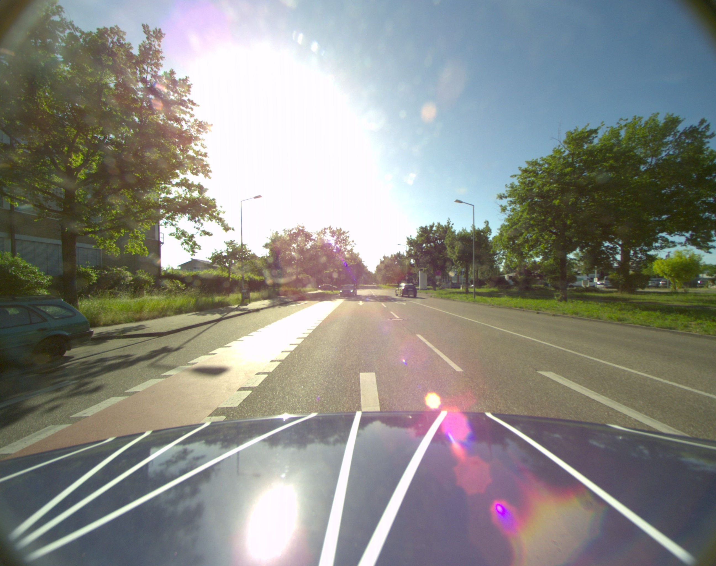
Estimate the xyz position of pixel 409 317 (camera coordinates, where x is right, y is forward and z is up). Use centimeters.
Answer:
(236, 1183, -150)

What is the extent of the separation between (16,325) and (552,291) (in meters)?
35.5

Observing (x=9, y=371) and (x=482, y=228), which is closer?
(x=9, y=371)

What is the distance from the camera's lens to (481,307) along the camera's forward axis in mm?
17594

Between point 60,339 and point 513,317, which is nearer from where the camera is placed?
point 60,339

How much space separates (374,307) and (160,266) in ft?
75.2

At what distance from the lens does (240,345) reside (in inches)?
284

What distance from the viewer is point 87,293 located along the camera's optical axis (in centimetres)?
1703

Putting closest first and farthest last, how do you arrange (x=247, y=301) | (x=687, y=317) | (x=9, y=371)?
(x=9, y=371) < (x=687, y=317) < (x=247, y=301)

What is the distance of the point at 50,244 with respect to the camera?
53.7ft

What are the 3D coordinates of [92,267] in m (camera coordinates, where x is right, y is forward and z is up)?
(-20.18, 19.02, 1.41)

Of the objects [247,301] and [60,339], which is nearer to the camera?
[60,339]

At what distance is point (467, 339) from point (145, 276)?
28.5m

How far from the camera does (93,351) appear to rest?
686cm

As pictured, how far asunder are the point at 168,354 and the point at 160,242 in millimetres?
24797

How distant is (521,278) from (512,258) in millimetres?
18416

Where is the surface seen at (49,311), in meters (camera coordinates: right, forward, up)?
(-6.99, 5.66, -0.57)

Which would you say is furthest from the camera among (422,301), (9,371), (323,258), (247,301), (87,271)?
(323,258)

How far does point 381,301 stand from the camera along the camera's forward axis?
21.5 metres

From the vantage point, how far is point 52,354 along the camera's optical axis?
553 centimetres

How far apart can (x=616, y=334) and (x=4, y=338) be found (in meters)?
15.8

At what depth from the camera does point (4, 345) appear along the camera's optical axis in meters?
4.77

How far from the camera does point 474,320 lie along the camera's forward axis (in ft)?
36.3
